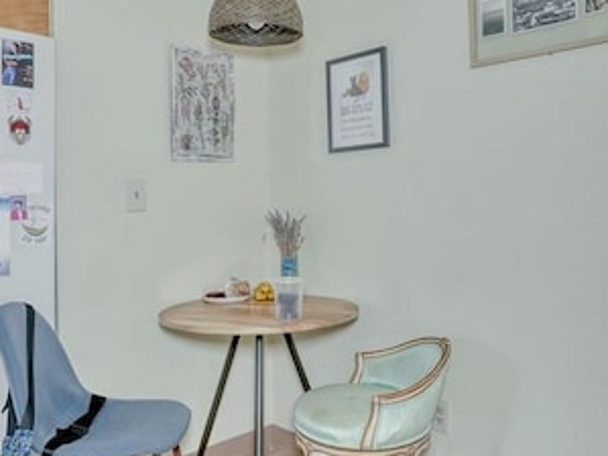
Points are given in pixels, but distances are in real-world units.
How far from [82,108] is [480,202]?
5.35ft

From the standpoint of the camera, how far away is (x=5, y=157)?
208 centimetres

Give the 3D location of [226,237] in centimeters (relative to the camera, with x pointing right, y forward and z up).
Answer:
(-38, 293, -4)

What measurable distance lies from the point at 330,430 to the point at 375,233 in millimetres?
927

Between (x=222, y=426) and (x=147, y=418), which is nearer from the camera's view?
(x=147, y=418)

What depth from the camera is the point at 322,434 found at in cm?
199

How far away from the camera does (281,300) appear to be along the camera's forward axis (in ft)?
7.55

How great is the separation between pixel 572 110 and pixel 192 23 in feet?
5.72

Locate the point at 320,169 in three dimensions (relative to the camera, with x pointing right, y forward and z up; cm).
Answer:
(8, 283, 28)

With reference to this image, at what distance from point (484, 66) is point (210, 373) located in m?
1.86

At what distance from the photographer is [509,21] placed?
2.11 meters

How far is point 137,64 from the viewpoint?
2.59 meters

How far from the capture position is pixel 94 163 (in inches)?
97.0

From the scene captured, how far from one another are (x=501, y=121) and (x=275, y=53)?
132 cm

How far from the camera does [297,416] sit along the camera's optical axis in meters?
2.10

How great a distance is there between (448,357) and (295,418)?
58 centimetres

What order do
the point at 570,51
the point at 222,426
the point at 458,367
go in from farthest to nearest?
the point at 222,426 > the point at 458,367 > the point at 570,51

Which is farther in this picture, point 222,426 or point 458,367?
point 222,426

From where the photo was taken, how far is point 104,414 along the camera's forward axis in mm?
2125

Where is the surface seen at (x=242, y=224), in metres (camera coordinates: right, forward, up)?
(-0.30, 2.99, 0.02)

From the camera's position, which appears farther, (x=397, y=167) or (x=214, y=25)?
(x=397, y=167)

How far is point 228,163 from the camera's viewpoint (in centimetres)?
293

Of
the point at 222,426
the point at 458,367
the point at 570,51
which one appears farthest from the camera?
the point at 222,426
